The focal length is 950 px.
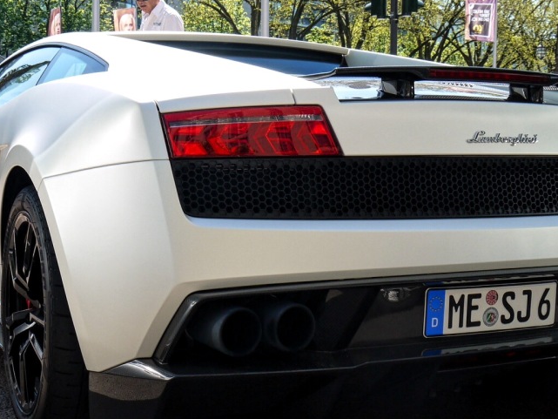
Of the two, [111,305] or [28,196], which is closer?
[111,305]

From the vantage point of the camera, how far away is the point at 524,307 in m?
2.58

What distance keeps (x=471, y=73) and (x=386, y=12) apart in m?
13.2

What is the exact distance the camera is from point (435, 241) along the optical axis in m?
2.44

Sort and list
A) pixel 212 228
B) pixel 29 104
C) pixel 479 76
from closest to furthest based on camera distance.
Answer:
pixel 212 228 < pixel 479 76 < pixel 29 104

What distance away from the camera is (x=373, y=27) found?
40.7 metres

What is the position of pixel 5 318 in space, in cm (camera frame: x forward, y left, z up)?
(309, 90, -36)

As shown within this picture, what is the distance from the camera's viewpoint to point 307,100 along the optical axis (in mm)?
2373

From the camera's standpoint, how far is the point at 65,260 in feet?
8.22

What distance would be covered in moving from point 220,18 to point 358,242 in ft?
126

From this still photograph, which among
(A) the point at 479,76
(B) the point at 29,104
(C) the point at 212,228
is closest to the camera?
(C) the point at 212,228

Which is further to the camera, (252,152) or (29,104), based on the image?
(29,104)

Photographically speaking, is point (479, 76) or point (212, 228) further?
point (479, 76)

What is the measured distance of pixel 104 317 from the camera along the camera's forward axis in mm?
2380

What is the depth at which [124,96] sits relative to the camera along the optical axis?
8.13ft

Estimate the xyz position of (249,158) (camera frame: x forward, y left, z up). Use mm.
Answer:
(2330, 73, 123)

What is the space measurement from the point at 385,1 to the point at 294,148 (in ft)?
44.4

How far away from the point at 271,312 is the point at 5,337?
121 cm

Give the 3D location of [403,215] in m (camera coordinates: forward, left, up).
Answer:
(2.45, -0.32, -0.02)

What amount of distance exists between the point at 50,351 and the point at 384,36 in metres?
41.9

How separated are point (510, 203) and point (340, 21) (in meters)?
36.6

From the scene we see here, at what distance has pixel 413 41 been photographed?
43.4m

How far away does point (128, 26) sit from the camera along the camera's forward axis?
26737mm
